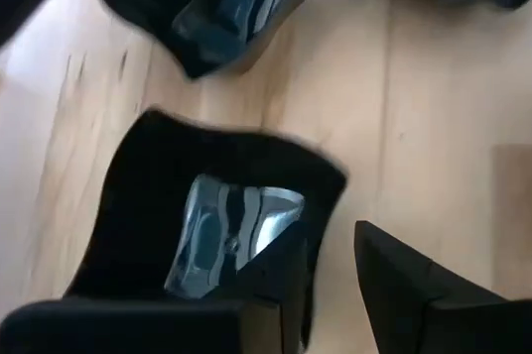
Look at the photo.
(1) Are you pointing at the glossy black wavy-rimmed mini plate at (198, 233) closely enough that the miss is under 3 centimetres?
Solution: nope
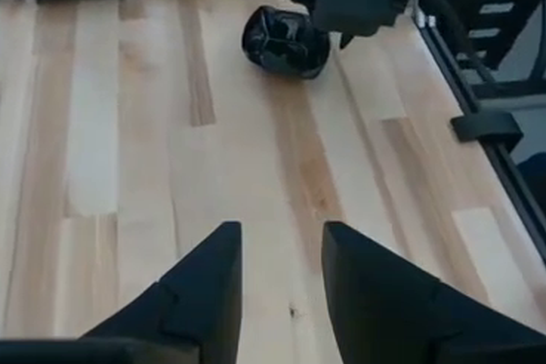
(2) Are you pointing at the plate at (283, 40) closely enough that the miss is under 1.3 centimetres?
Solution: nope
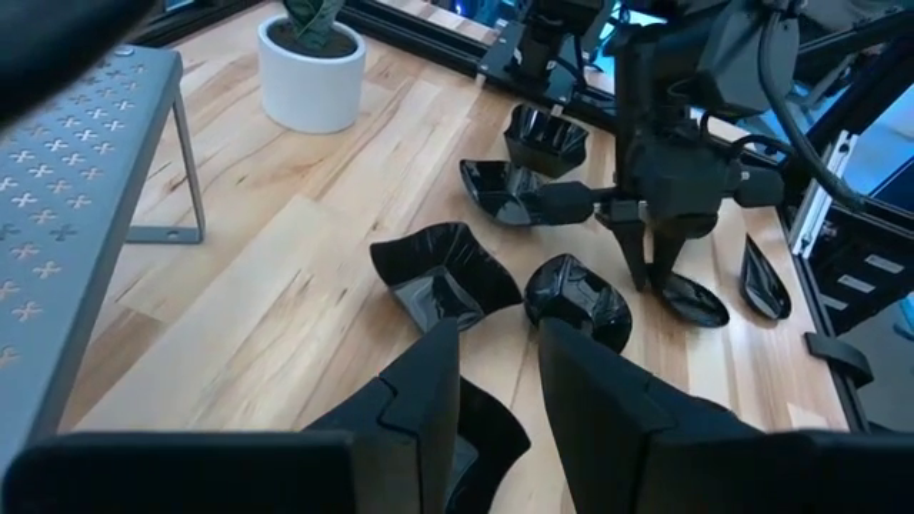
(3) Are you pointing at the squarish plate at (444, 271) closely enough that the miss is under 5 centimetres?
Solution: nope
